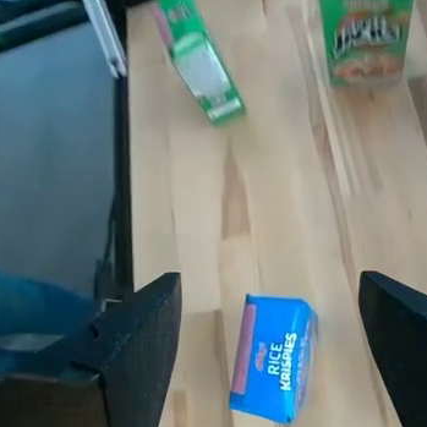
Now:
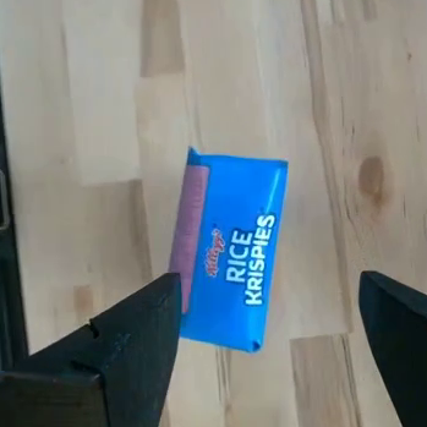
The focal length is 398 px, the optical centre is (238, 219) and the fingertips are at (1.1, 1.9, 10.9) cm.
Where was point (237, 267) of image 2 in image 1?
[274, 365]
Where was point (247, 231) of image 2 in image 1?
[279, 343]
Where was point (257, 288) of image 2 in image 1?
[287, 378]
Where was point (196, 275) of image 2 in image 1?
[249, 371]
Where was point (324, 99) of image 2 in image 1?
[350, 249]
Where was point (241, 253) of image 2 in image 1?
[276, 356]
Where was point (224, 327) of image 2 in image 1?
[267, 405]
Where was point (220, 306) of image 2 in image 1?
[264, 390]
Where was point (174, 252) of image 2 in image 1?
[237, 358]
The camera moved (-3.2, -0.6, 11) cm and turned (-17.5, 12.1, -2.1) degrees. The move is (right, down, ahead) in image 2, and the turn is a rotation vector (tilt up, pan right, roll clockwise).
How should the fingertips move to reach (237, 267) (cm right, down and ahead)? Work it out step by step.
Same point in image 1: (274, 365)
Lens distortion: small
Without the rotation = (274, 365) rotated by (17.5, -12.1, 2.1) degrees = (186, 237)
Shift in x = 186 - 237 = -51 px
Pixels from centre = 186 - 238 = -52 px
Depth = (focal length × move right - pixels from centre × move ahead) / shift = (398 × (-3.2) - (-52) × 11) / (-51) = (-1273.6 - (-572)) / (-51) = -701.6 / (-51) = 13.8 cm
Right of the camera = (x - centre x) × depth / focal length = (237 - 238) × 13.8 / 398 = 0.0 cm
Down from the camera = (y - centre y) × depth / focal length = (267 - 219) × 13.8 / 398 = 1.7 cm
Offset = (right, down, depth) - fingertips = (0.0, 1.7, 13.8) - (1.1, 1.9, 10.9) = (-1.1, -0.2, 2.9) cm
Would closing now pinch that exact spot? no
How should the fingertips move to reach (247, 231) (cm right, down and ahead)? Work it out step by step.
Same point in image 1: (279, 343)
Lens distortion: small
Without the rotation = (279, 343) rotated by (17.5, -12.1, 2.1) degrees = (192, 217)
Shift in x = 192 - 247 = -55 px
Pixels from centre = 192 - 238 = -46 px
Depth = (focal length × move right - pixels from centre × move ahead) / shift = (398 × (-3.2) - (-46) × 11) / (-55) = (-1273.6 - (-506)) / (-55) = -767.6 / (-55) = 14.0 cm
Right of the camera = (x - centre x) × depth / focal length = (247 - 238) × 14.0 / 398 = 0.3 cm
Down from the camera = (y - centre y) × depth / focal length = (231 - 219) × 14.0 / 398 = 0.4 cm
Offset = (right, down, depth) - fingertips = (0.3, 0.4, 14.0) - (1.1, 1.9, 10.9) = (-0.8, -1.5, 3.1) cm
Would closing now pinch that exact spot? no
